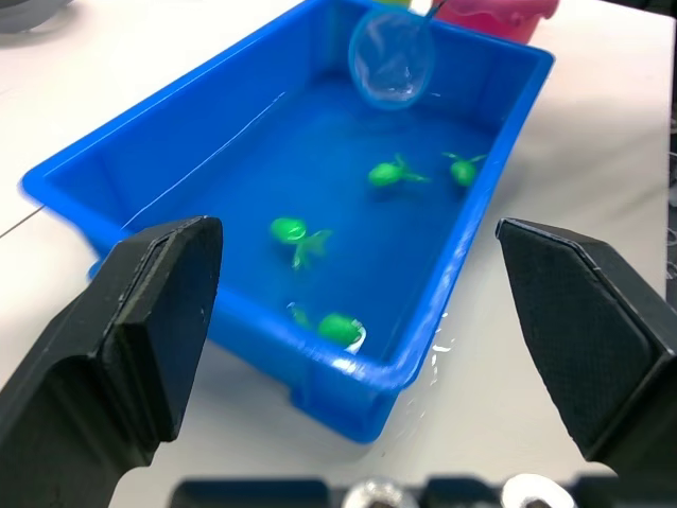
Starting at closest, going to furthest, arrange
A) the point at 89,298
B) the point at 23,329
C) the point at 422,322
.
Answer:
1. the point at 89,298
2. the point at 422,322
3. the point at 23,329

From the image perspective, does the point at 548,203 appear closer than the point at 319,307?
No

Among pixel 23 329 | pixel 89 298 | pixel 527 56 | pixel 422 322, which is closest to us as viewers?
pixel 89 298

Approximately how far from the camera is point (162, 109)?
24.0cm

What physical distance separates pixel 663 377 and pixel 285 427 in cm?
17.6

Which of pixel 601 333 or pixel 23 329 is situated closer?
pixel 601 333

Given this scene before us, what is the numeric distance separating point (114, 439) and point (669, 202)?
1.390 ft

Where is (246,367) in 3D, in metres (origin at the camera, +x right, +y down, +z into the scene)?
(-0.048, 0.059, 0.217)

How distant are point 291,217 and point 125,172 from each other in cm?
10.1

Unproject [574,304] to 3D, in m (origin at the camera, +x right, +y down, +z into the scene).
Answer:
(0.041, 0.009, 0.071)

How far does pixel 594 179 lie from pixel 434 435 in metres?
0.27

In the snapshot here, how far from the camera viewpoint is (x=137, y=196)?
0.808 ft

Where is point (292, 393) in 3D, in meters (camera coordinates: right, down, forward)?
(-0.024, 0.071, 0.211)

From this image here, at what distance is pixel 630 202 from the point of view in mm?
340

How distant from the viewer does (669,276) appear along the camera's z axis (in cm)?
28.6

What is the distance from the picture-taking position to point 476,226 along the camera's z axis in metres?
0.20

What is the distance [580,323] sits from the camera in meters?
0.07

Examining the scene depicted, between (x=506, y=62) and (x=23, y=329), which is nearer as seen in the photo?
(x=23, y=329)

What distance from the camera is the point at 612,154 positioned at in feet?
1.25

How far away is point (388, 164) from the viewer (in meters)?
0.29

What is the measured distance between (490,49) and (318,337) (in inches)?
10.72

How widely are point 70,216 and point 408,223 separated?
7.56 inches

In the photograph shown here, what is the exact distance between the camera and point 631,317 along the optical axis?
0.06m
